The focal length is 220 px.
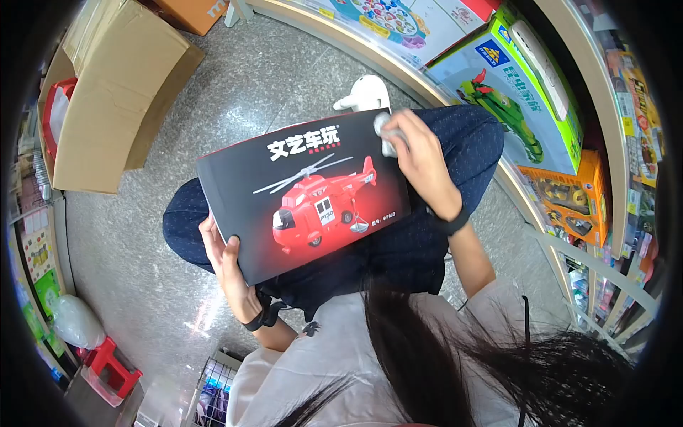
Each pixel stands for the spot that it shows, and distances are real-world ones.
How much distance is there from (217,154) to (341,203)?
175 mm

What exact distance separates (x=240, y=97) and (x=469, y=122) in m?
0.51

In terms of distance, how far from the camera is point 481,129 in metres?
0.29

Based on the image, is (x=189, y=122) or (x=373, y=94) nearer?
(x=373, y=94)

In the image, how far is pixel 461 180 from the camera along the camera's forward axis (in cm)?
33.3

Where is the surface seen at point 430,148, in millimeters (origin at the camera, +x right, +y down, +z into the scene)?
(112, -76, 244)

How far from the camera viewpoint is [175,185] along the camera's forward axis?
48.8 centimetres

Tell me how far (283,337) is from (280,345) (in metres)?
0.02

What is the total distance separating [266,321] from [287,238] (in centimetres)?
14.3

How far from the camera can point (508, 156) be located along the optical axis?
1.305ft

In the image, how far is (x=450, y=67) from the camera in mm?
287

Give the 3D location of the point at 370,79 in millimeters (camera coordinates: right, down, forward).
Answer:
(64, -270, 386)

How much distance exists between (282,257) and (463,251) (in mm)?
263

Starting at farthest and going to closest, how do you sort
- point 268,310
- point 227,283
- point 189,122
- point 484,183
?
point 189,122
point 484,183
point 268,310
point 227,283

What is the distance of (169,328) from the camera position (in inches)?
23.93

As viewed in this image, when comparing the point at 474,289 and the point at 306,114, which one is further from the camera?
the point at 306,114

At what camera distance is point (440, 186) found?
0.844ft

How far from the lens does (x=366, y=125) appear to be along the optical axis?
0.955 feet

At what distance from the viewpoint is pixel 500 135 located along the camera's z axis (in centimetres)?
28.8

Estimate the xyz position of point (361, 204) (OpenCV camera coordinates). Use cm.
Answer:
(3.1, -1.0, 31.3)

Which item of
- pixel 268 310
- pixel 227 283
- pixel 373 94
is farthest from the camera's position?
pixel 373 94

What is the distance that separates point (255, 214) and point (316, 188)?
85mm

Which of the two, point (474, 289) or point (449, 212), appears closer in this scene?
point (449, 212)
